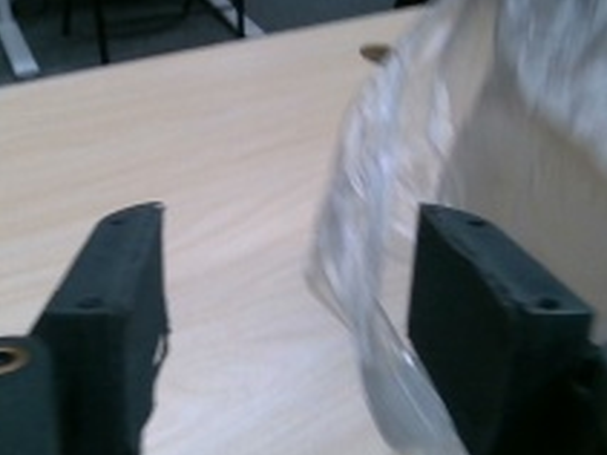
How much is the distance from the spot at (240,125) to the spot at (234,341)? Report lengths in cm. Tell me briefly. It's about 23.0 centimeters.
In terms of depth, which comes first from the camera: the spot at (297,73) or the spot at (197,148)? Tell me briefly. That's the spot at (197,148).
From where the camera is, is the spot at (240,125) the more distant one compared to the spot at (234,341)? yes
How much distance separates the camera from the spot at (185,182)? Report lengths in cm. Tell me briefly. Depth: 45.9 centimeters.
